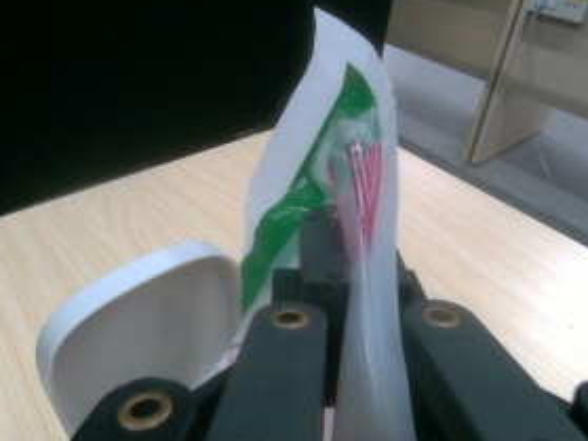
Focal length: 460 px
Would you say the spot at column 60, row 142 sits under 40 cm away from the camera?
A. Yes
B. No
B
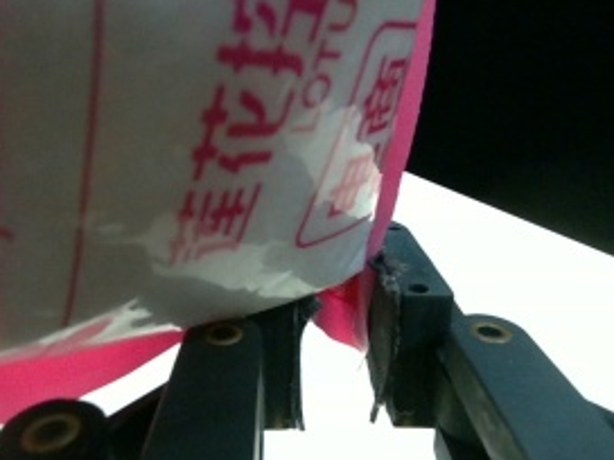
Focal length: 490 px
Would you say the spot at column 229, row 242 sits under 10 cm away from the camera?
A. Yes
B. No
A
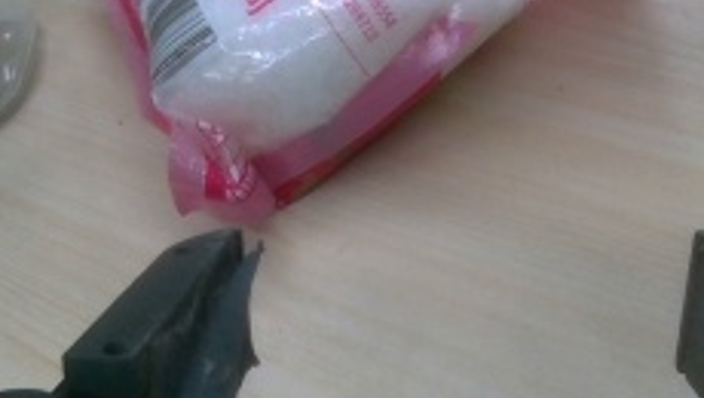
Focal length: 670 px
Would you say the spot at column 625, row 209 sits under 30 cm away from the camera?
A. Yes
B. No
A
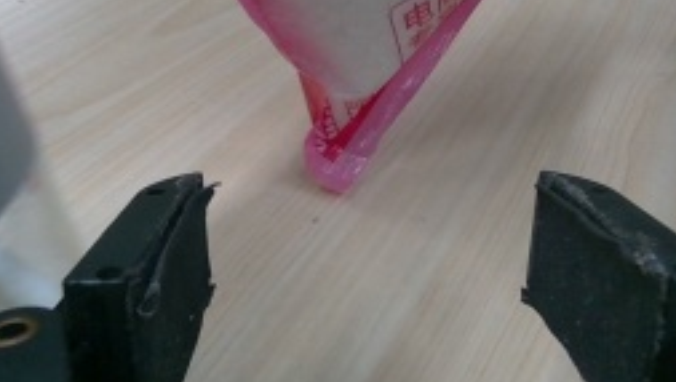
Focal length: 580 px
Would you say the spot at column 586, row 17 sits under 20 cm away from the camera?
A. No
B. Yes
A
